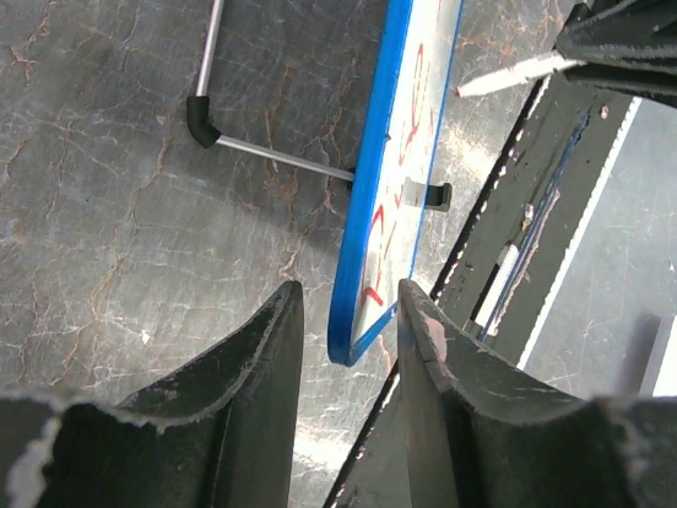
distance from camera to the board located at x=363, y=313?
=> 14.2 cm
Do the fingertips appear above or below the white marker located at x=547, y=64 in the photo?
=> Below
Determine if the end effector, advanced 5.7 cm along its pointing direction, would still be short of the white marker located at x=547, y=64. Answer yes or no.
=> Yes
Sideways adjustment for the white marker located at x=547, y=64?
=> 9.3 cm right
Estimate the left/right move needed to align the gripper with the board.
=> 0.4 cm right
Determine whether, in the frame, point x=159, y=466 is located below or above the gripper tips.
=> Below
